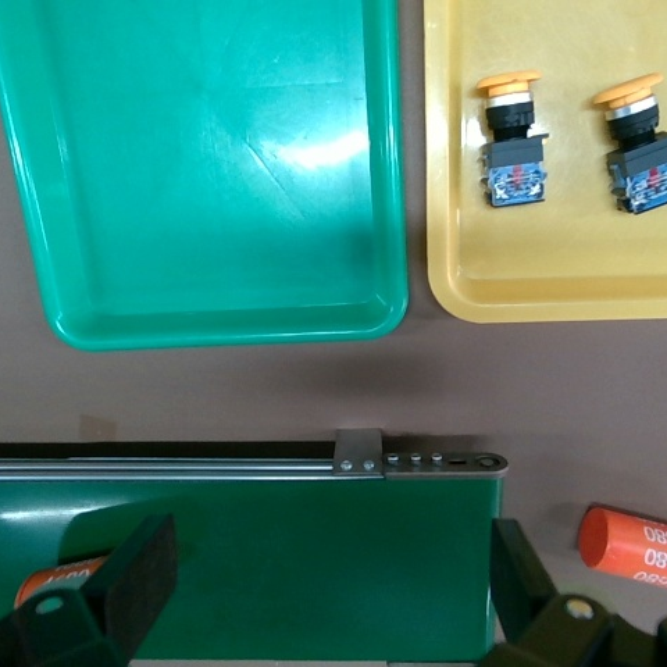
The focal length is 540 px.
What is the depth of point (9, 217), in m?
0.378
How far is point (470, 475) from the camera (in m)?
0.348
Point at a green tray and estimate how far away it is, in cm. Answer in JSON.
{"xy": [204, 145], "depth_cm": 36.1}
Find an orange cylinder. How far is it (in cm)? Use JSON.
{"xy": [624, 545], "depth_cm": 39.5}
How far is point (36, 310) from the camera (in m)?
0.396
